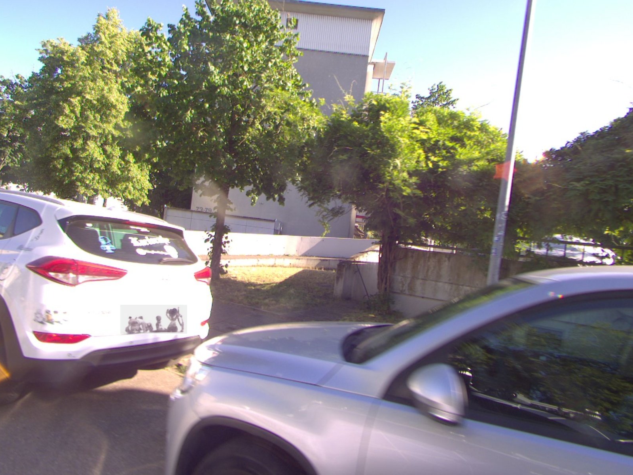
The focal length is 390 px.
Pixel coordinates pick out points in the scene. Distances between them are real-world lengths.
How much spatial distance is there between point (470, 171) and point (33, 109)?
1823 cm

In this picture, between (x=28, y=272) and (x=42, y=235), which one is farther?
(x=42, y=235)

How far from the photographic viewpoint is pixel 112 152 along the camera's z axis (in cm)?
1781

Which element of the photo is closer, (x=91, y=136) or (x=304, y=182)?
(x=304, y=182)

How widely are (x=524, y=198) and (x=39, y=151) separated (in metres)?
18.5

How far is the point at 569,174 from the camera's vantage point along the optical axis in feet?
23.2

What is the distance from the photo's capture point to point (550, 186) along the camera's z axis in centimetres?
776

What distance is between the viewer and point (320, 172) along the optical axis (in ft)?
29.9

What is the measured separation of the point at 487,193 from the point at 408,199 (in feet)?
5.19

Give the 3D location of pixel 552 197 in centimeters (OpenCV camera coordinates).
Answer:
(431, -70, 732)

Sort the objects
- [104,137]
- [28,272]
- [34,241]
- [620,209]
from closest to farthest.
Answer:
[28,272] < [34,241] < [620,209] < [104,137]

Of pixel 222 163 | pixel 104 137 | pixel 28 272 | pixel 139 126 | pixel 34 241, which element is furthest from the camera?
pixel 104 137

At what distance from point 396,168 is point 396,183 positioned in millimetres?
533

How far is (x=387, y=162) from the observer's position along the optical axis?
23.1ft

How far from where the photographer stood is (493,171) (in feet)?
23.9

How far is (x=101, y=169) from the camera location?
1752 centimetres

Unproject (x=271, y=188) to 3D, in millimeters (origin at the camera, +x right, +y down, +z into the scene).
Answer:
(-1094, -1158, 9564)

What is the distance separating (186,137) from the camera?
9.90 m

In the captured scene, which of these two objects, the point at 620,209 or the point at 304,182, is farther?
the point at 304,182

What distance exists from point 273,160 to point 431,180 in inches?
160

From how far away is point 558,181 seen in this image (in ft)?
23.8

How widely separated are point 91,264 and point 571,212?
7.45 m

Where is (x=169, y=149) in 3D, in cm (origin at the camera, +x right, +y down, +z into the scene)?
(-385, -221, 1014)
